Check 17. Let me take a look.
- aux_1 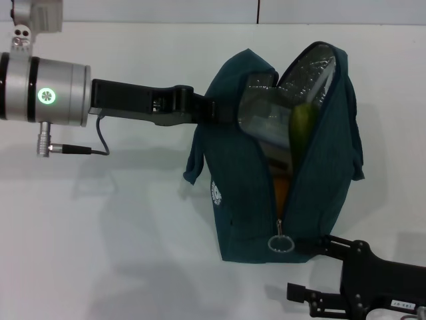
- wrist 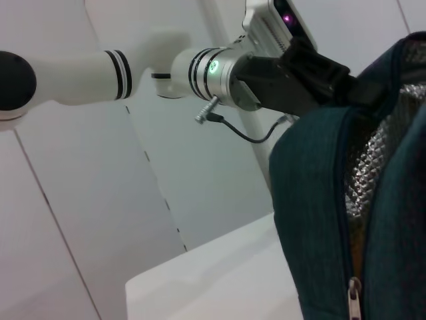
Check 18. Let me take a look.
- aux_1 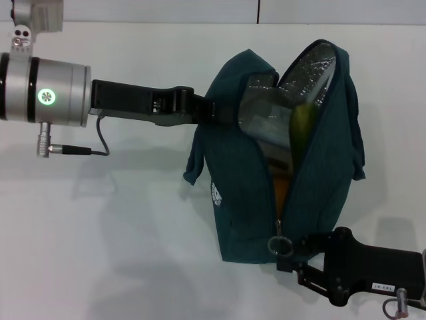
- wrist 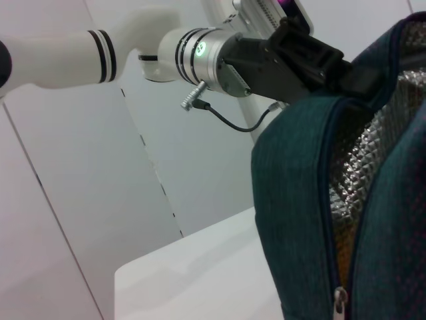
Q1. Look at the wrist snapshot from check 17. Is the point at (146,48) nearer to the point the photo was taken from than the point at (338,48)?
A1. yes

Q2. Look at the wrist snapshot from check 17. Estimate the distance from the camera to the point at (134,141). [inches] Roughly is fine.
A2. 48 in

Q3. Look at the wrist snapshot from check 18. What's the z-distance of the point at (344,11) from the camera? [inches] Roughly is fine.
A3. 26 in

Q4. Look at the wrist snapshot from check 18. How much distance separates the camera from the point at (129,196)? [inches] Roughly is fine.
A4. 48 in

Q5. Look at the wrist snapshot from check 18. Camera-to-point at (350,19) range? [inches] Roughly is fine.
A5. 26 in

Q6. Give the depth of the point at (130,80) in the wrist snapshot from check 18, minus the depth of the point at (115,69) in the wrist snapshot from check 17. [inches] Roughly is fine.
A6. 27 in

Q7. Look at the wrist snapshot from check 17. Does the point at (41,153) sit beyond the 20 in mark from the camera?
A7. yes

